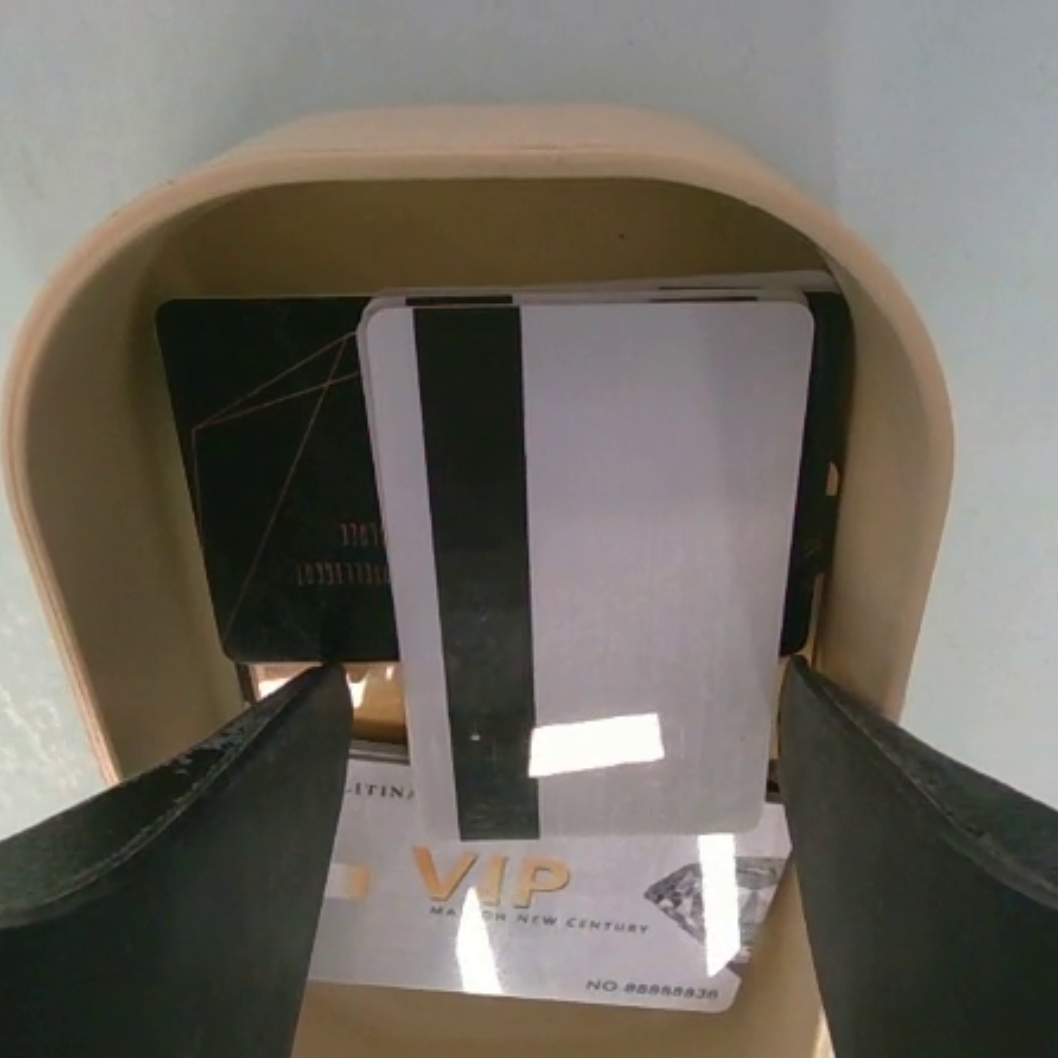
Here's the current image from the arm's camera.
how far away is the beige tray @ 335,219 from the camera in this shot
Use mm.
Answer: Roughly 130 mm.
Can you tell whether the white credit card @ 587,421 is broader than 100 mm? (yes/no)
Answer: No.
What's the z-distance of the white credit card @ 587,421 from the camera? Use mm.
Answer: Roughly 129 mm.
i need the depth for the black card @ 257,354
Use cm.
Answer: Roughly 12.6 cm.
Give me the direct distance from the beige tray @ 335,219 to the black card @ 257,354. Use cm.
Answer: Roughly 2.0 cm.
